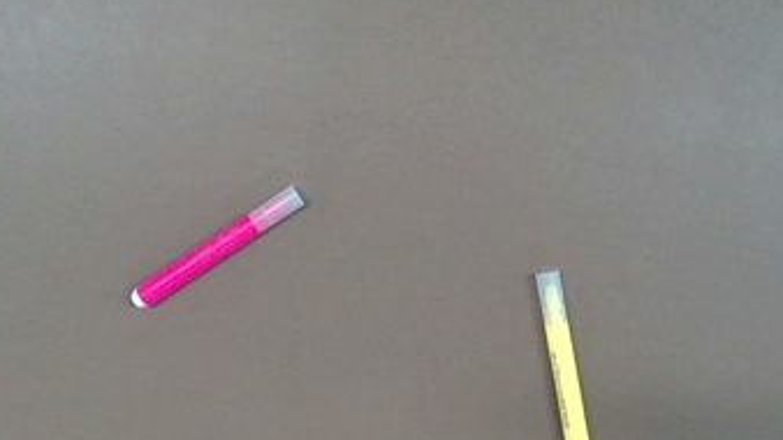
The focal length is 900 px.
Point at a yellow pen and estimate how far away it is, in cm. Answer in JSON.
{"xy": [564, 367], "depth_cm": 60.7}
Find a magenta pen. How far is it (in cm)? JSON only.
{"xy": [218, 248], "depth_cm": 59.8}
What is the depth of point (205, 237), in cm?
60.6
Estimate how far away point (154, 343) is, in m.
0.618
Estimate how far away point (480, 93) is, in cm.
58.8
